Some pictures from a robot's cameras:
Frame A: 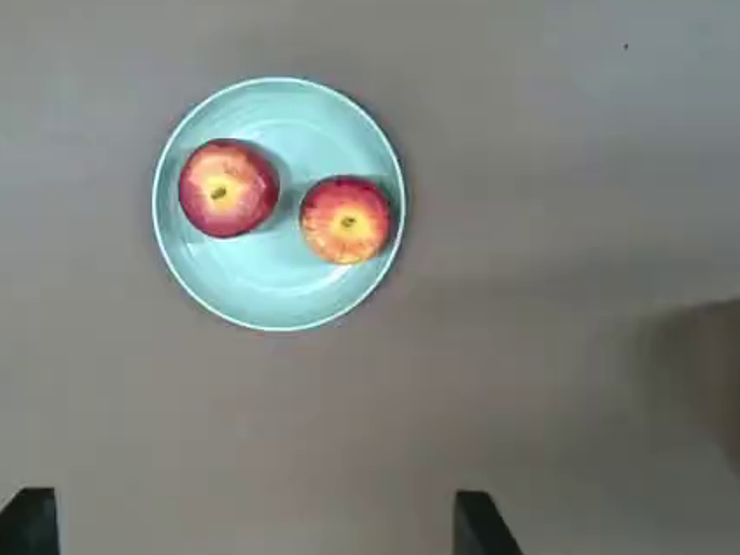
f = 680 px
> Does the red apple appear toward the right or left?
left
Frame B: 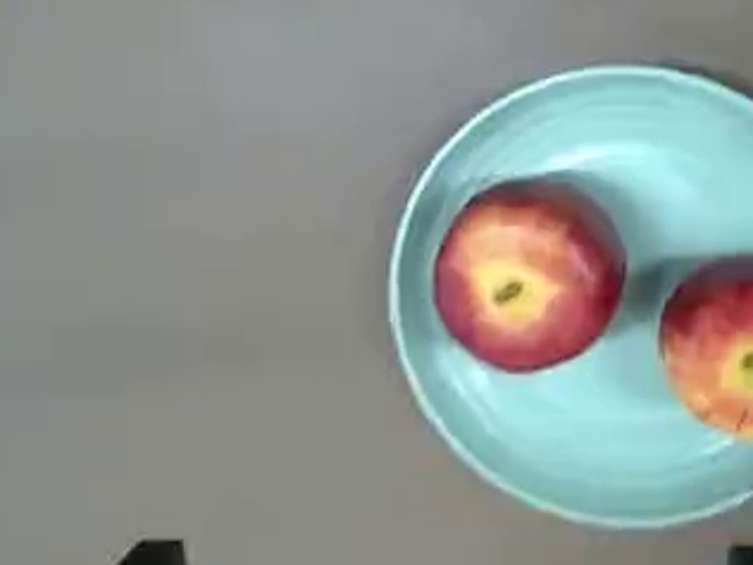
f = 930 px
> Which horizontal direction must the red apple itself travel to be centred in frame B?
left
